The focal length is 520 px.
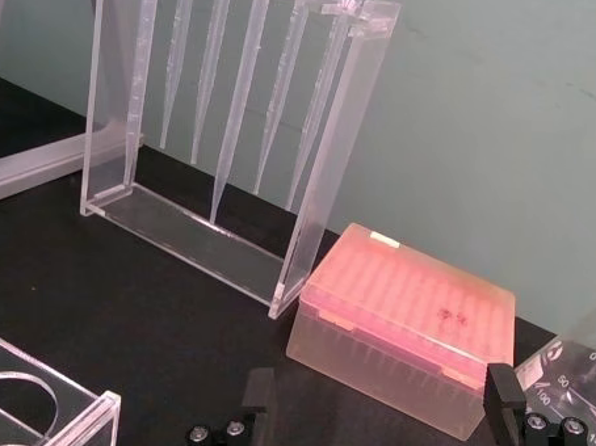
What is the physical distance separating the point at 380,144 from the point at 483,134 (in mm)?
137

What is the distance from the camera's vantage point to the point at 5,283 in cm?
29.1

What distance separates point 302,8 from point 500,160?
45.2 centimetres

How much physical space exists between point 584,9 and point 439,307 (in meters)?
0.43

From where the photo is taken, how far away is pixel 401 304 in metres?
0.28

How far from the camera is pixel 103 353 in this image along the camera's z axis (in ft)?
0.88

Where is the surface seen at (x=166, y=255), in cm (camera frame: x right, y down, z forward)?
(-8.5, 2.1, 34.5)

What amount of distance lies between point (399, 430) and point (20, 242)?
246mm

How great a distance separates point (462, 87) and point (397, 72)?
0.08m

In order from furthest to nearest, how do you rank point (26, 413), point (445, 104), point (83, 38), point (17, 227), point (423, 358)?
point (83, 38) → point (445, 104) → point (17, 227) → point (423, 358) → point (26, 413)

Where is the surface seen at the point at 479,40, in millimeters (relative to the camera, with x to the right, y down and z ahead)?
(212, -214, 584)

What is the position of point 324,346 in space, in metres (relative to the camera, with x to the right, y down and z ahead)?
(0.015, 0.067, 0.279)

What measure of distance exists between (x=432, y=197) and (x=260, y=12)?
0.47m

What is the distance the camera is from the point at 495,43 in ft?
1.90

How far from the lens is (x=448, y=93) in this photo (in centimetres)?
62.5

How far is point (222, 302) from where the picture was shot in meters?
0.32

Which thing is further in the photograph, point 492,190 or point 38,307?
point 492,190

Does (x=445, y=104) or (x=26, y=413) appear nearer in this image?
(x=26, y=413)

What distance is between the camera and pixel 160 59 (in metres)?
0.76

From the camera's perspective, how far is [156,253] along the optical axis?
344 mm

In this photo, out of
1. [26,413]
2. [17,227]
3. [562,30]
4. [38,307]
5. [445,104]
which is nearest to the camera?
[26,413]

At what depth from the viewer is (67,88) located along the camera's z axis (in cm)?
87.2

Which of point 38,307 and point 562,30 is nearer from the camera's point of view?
point 38,307
